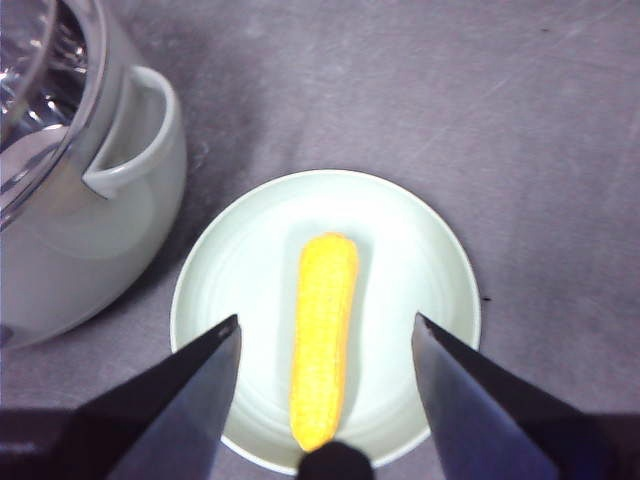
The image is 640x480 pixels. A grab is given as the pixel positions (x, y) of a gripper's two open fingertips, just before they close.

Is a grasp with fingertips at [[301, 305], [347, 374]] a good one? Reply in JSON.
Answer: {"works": false, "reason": "too_narrow"}

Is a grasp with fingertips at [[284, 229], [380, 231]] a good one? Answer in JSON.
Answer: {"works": false, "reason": "slips"}

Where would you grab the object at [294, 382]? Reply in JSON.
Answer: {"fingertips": [[282, 337], [364, 340]]}

